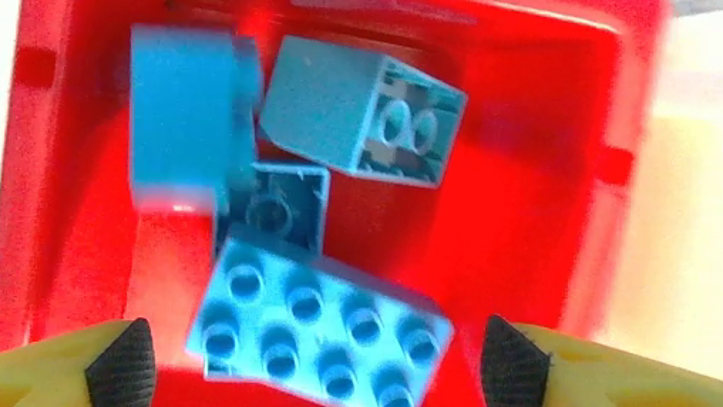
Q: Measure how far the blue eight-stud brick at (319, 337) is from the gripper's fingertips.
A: Estimated at 4.7 centimetres.
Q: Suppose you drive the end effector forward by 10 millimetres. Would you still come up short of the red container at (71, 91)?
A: yes
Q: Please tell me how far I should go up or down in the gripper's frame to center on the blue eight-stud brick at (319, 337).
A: Move the gripper 3.3 centimetres down.
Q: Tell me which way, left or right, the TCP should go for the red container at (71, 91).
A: Easy: left.
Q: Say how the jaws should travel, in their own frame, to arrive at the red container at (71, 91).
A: Go 4.7 centimetres left, 3.5 centimetres up and 3.0 centimetres forward.
